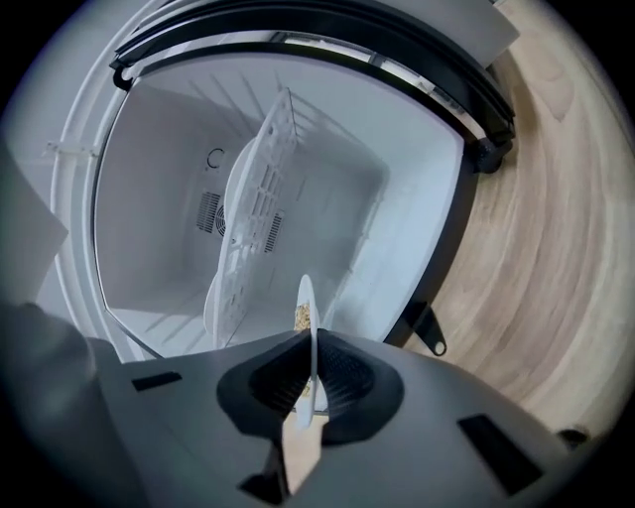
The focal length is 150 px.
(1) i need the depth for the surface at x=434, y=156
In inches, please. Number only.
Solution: 4.4
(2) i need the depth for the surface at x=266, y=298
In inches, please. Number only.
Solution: 13.3
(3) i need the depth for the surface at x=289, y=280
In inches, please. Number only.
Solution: 13.0
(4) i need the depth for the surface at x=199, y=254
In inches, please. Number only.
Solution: 12.1
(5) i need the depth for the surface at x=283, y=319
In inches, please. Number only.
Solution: 12.8
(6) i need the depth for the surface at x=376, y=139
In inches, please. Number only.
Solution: 5.7
